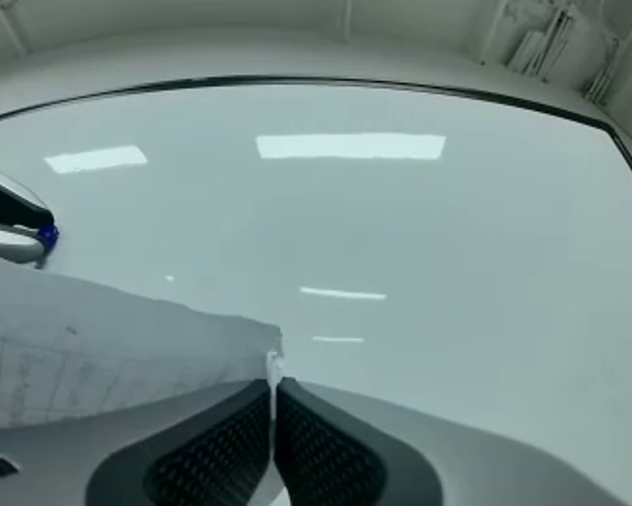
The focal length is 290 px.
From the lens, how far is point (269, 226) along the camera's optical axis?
0.744 feet

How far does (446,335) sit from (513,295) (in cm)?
6.8

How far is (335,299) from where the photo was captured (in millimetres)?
200

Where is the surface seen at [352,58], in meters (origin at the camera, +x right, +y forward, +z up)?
(0.193, 1.227, 0.921)

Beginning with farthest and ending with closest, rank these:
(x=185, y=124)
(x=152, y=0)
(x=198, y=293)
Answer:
(x=152, y=0) > (x=185, y=124) > (x=198, y=293)

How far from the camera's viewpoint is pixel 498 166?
0.27m

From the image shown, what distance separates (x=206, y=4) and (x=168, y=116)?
1490 mm

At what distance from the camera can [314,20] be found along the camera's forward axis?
1264mm

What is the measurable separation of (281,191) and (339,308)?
11.2cm

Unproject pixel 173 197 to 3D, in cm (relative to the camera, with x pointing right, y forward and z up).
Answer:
(-12.8, 24.0, 5.0)

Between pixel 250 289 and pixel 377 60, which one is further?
pixel 377 60

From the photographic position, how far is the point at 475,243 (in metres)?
0.22

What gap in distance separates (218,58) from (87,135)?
1187mm

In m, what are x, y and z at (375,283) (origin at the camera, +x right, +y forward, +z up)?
(0.042, 0.206, -0.022)

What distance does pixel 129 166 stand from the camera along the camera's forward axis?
0.26 meters

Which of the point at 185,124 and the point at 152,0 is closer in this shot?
the point at 185,124

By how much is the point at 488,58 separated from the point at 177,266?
193.5 centimetres

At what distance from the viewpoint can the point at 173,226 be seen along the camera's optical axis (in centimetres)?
22.5

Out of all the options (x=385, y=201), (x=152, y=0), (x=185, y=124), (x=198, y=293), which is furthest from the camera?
(x=152, y=0)

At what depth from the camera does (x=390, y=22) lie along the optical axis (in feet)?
4.15

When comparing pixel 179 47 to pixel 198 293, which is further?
pixel 179 47

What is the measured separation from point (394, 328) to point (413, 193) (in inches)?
4.69

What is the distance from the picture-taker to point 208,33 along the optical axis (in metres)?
1.27
